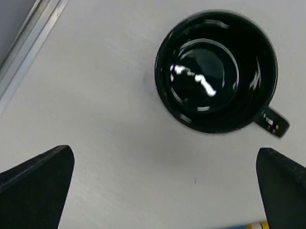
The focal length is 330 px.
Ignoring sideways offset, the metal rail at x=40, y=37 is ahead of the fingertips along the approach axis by 18 centimeters.
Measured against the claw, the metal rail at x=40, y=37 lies left.
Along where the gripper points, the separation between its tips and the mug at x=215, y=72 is 15 centimeters.
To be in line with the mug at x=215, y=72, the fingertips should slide 4 centimeters right.
